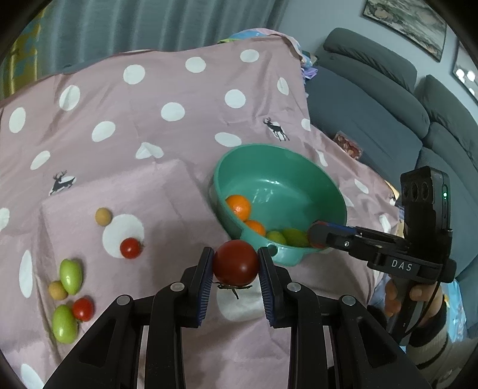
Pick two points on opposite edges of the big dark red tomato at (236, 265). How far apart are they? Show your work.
Real span ≈ 2.9 cm
Endpoints: (236, 239), (236, 286)
Span in the image = 286 − 239 = 47 px
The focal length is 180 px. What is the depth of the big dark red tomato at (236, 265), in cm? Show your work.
Distance = focal length × real span ÷ span in the image = 180 × 2.9 ÷ 47 = 11.1 cm
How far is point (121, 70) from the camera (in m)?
0.338
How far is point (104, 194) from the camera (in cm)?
23.6
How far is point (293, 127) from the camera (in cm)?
58.8
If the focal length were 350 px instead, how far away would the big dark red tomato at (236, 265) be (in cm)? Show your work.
Distance = focal length × real span ÷ span in the image = 350 × 2.9 ÷ 47 = 21.6 cm
